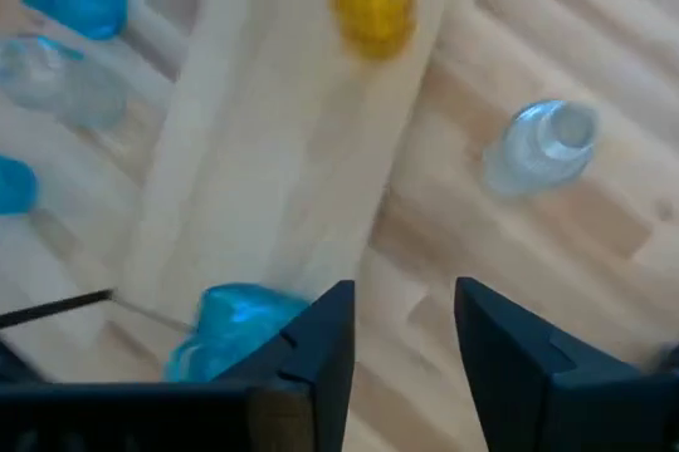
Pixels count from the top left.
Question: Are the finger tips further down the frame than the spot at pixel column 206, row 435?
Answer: no

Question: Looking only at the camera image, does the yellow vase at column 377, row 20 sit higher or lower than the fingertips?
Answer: higher

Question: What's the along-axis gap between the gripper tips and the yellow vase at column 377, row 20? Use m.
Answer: approx. 0.190m

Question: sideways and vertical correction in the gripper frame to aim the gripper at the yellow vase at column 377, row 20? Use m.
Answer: left 0.005m; up 0.087m

